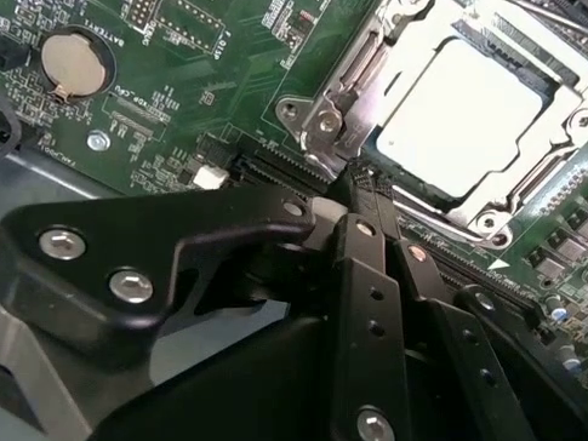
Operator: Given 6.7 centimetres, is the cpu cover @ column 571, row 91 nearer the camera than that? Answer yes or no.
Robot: No
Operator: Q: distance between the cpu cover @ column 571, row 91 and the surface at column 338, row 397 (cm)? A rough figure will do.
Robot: Approx. 13 centimetres
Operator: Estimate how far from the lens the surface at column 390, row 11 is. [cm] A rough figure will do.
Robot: Approx. 14 centimetres
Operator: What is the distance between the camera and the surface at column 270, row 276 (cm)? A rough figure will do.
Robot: Approx. 11 centimetres
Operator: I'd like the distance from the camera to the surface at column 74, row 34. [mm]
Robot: Approx. 151 millimetres
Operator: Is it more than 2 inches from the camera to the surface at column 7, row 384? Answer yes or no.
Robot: Yes
